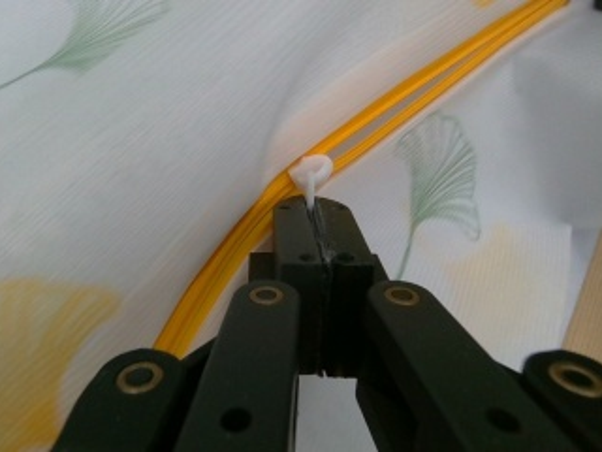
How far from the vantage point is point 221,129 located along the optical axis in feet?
0.326

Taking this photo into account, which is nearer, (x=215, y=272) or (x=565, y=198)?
(x=215, y=272)

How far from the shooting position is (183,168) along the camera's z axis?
95 millimetres

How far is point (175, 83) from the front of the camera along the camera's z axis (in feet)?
0.318

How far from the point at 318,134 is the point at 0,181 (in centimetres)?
8.4

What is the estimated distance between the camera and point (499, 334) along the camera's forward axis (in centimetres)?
14.5

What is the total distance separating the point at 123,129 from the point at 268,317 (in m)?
0.061

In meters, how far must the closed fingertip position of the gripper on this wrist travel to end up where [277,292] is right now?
0.041

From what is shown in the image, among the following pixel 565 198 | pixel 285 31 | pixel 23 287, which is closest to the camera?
pixel 23 287

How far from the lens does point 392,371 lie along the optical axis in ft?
0.204

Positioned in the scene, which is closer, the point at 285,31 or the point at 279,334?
the point at 279,334

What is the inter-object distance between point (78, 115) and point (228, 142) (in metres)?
0.042

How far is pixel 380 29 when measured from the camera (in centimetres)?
13.3

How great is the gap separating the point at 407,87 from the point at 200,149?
7.9 centimetres

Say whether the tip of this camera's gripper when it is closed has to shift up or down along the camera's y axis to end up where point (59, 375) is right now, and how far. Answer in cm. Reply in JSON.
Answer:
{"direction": "down", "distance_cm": 2.5}

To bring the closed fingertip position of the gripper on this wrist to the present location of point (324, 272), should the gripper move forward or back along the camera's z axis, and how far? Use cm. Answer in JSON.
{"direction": "back", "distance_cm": 3.2}

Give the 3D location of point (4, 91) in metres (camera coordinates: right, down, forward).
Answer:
(-0.075, -0.034, 0.096)

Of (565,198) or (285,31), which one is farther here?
(565,198)

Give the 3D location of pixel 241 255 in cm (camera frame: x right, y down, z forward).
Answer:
(-1.5, 0.7, 10.3)

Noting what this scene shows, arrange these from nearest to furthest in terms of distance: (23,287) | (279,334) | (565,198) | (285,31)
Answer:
(279,334) < (23,287) < (285,31) < (565,198)

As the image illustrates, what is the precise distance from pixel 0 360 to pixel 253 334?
0.056 m

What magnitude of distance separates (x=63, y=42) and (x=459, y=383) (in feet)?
0.398

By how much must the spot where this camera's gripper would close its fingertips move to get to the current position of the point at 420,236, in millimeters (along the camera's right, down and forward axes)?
(41, -3, 34)

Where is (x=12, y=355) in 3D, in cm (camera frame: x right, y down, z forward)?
(-5.9, 2.6, 7.7)

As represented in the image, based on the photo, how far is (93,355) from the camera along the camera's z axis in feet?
0.280

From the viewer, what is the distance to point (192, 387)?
2.38 inches

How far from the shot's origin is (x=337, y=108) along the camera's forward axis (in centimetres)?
12.3
